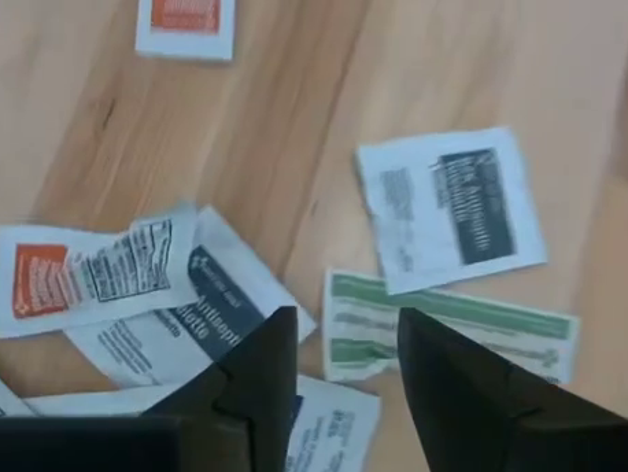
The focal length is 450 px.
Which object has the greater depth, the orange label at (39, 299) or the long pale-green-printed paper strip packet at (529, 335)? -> long pale-green-printed paper strip packet
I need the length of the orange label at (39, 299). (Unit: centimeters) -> 2.0
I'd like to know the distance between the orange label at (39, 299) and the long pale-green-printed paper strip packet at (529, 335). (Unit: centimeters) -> 15.4
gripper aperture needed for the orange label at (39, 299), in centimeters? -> 1.2
